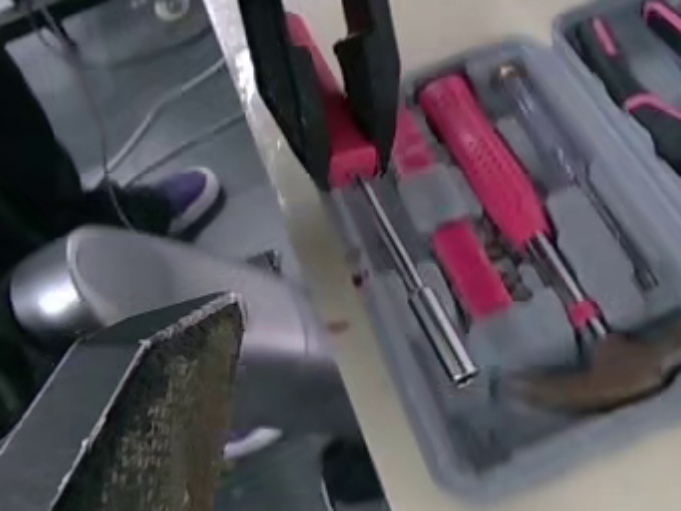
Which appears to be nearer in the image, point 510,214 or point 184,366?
point 184,366

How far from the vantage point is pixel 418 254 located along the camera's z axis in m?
0.31

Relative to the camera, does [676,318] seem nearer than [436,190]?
Yes

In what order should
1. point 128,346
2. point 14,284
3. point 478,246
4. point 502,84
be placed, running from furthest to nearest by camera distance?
point 14,284 > point 502,84 > point 478,246 > point 128,346

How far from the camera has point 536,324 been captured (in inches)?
10.93

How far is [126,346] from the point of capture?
0.245ft

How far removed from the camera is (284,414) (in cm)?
53.7

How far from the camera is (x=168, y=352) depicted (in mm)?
79

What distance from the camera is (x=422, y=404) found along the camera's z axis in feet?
0.88

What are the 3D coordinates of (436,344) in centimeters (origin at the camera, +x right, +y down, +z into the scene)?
(3.5, 3.3, 28.5)

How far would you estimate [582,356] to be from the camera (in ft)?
0.88

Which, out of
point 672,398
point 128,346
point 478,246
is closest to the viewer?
point 128,346

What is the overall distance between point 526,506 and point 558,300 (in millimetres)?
74

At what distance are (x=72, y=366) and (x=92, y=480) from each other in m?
0.01

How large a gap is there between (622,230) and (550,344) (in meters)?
0.06

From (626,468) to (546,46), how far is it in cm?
19.7

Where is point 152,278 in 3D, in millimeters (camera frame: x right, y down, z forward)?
(-107, 13, 467)

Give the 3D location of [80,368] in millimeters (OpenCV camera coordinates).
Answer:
(-23, 10, 73)

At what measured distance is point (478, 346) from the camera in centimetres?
28.1

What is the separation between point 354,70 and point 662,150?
0.13 m

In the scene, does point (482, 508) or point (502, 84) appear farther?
point (502, 84)

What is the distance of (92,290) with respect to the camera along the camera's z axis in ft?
1.43

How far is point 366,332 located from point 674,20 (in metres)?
0.20
